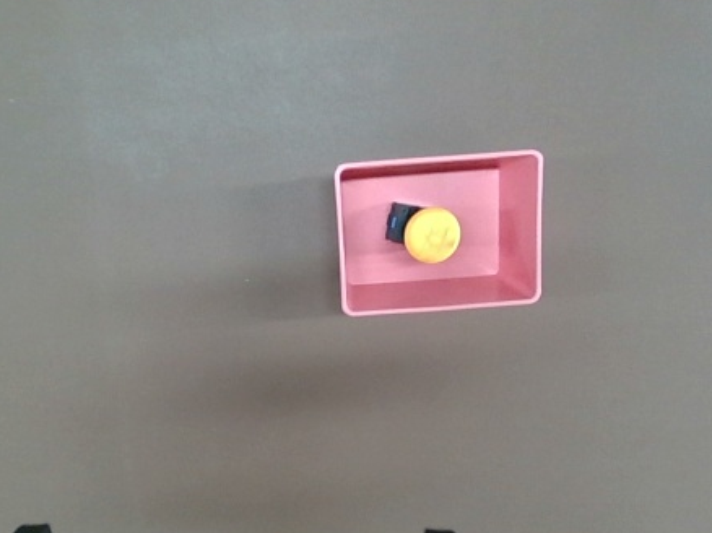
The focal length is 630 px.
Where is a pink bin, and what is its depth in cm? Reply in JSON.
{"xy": [493, 190], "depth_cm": 50.4}
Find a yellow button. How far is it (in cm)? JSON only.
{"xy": [431, 233], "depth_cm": 43.2}
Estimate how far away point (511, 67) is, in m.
0.48
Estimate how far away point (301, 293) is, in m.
0.53
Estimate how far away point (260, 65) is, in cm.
48.5
